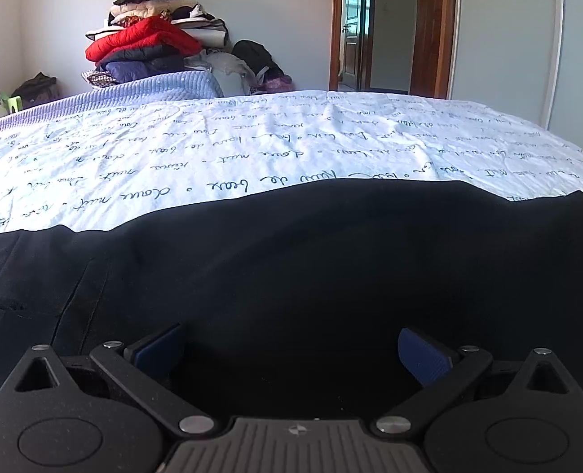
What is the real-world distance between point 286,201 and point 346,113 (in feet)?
1.195

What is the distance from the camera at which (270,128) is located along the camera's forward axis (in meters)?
0.447

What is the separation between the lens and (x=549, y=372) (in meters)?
0.071

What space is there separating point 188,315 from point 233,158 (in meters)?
0.226

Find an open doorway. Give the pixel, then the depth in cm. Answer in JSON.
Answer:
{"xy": [359, 20], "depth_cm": 366.3}

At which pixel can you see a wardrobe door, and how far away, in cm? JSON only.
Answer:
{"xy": [512, 38], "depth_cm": 94.0}

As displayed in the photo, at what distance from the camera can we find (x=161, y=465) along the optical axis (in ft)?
0.153

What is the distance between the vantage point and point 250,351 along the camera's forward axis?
0.136 metres

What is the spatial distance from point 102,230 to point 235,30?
250.2 cm

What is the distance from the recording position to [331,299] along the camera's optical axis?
0.160m

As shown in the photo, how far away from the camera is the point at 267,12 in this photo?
211.8 cm

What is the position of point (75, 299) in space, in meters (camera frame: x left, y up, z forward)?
(0.121, -0.034, 0.157)

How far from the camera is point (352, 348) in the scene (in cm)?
14.1

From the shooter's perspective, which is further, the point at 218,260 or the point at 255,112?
the point at 255,112

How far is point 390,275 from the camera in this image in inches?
6.70

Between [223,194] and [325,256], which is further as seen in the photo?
[223,194]

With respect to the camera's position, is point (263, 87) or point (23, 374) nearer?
point (23, 374)

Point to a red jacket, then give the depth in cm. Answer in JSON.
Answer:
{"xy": [143, 38], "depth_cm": 152.3}

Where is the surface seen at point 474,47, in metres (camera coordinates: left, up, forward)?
(-0.853, 0.898, 1.219)

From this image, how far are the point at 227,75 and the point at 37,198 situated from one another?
189.0cm
